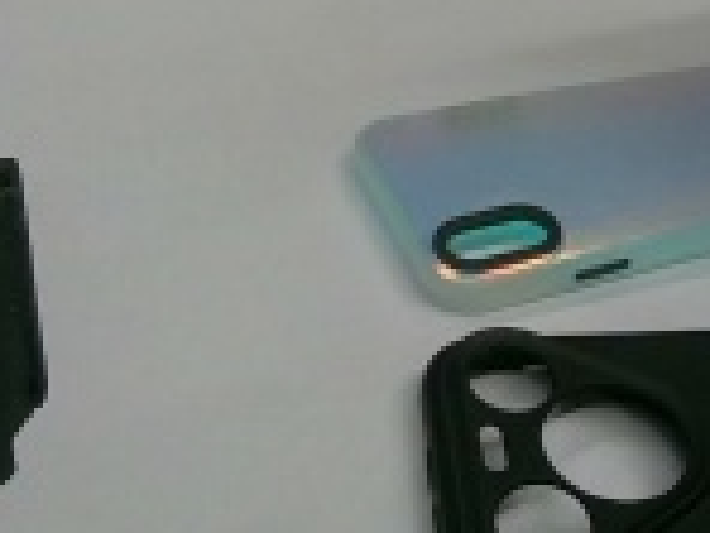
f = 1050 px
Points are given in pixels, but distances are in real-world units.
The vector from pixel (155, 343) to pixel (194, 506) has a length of 1.8 in.
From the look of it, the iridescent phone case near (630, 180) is 10.8 in from the camera.
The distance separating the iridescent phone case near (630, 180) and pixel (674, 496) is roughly 4.1 in.
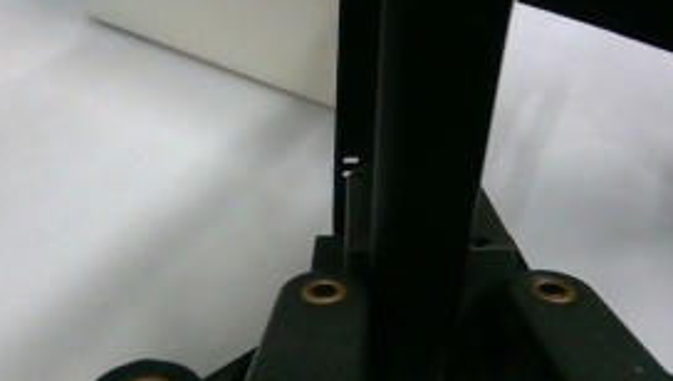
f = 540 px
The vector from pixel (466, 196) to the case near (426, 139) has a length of 0.4 in.
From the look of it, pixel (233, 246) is 9.7 in from the camera.
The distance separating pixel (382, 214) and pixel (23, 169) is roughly 10.1 in.
